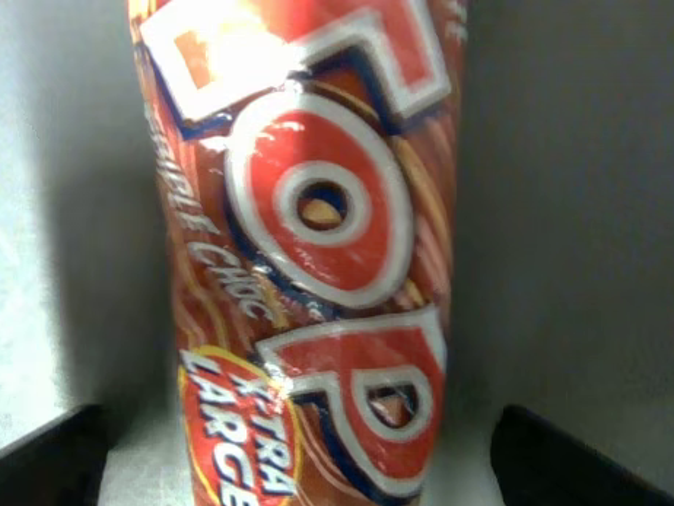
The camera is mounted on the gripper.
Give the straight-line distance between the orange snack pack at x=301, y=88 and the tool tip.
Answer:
Approximately 2.6 in.
